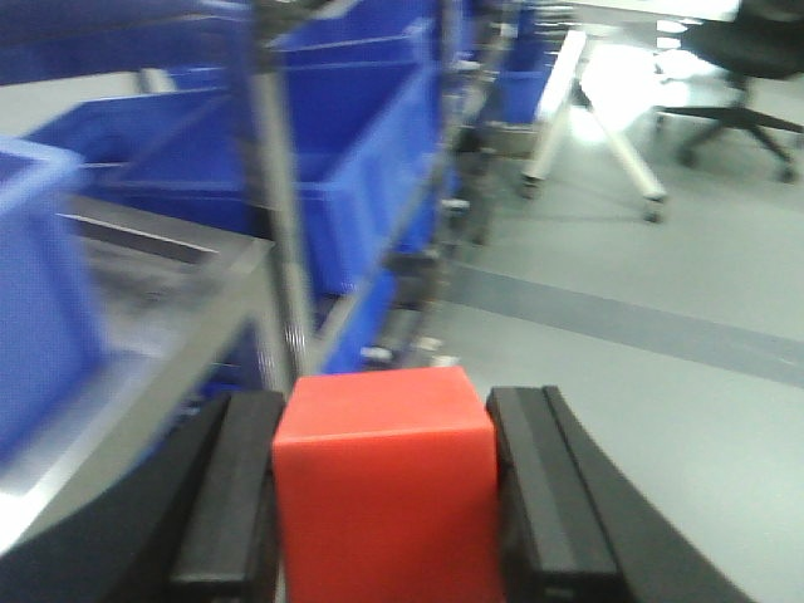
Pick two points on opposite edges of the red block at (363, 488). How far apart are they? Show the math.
True size ~ 3.4 cm
Edge pixels: (276, 492), (496, 483)
Size in the image = sqrt((496 - 276)**2 + (492 - 483)**2) = 220 px
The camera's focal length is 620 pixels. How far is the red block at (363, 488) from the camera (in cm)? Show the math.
Depth = focal length * true size / size in the image = 620 * 3.4 / 220 = 9.6 cm
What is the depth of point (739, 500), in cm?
137.8
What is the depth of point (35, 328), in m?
0.41
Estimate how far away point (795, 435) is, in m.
1.52
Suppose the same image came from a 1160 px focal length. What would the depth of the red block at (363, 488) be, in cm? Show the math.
Depth = focal length * true size / size in the image = 1160 * 3.4 / 220 = 17.9 cm
